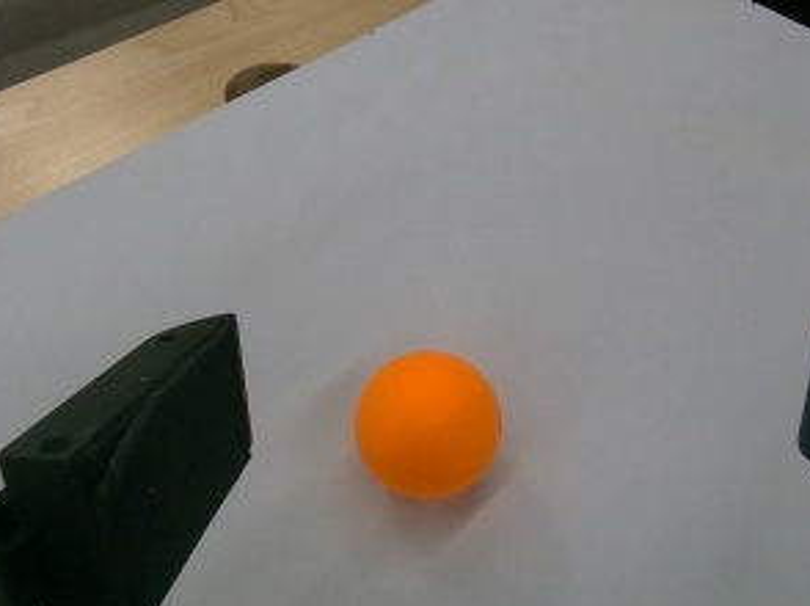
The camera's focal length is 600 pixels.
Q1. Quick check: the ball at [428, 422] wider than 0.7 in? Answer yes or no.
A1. yes

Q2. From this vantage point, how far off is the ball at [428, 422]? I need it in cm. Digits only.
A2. 15.2

